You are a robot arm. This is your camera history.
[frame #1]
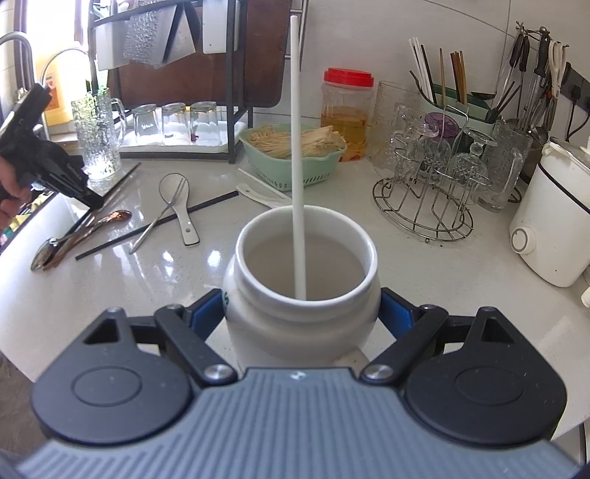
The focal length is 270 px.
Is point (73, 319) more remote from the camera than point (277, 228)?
Yes.
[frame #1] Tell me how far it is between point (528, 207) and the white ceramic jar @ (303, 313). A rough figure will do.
414 mm.
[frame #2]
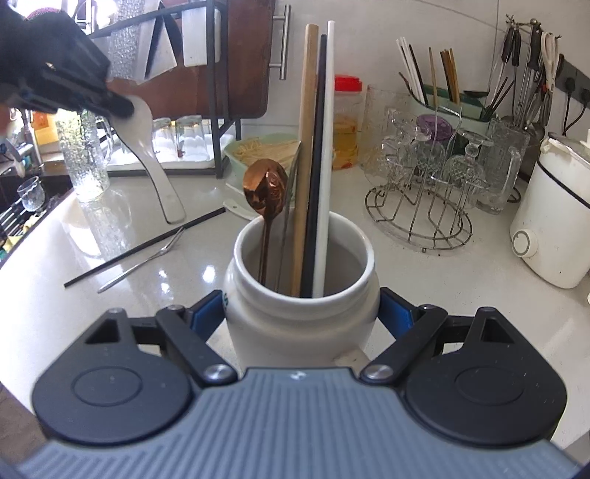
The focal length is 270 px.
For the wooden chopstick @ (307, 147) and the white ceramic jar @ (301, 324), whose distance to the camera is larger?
The wooden chopstick.
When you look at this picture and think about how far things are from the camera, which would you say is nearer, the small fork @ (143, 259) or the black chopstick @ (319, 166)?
The black chopstick.
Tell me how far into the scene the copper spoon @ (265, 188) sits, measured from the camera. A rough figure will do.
126 mm.
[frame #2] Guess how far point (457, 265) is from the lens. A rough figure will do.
306 mm.
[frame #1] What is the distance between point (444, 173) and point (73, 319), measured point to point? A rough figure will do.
544 mm.
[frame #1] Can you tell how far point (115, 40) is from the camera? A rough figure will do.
325 mm.
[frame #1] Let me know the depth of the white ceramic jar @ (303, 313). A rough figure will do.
95 mm.
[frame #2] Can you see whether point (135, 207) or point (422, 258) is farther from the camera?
Point (135, 207).
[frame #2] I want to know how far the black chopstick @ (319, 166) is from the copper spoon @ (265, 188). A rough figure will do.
28 mm.
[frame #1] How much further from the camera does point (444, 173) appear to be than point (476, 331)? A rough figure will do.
329 mm.
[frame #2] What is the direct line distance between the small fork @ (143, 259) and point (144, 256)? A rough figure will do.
7 mm.
